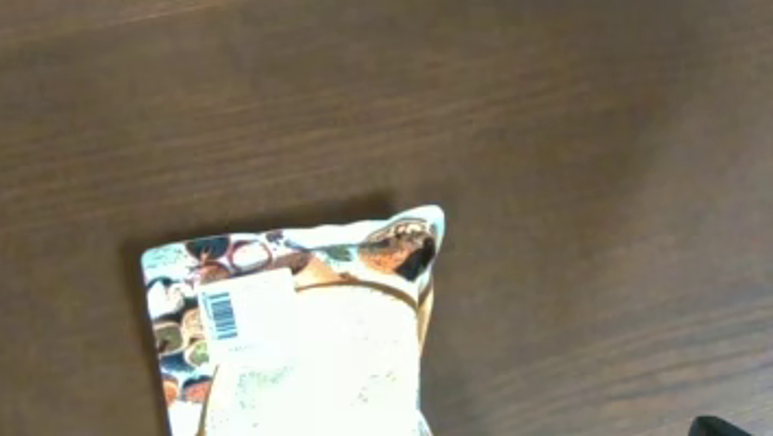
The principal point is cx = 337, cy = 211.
### What are the coordinates, in meters, of the barcode label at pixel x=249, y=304 in a camera-centered frame with axes x forward, y left, z up?
0.358, 0.044, -0.047

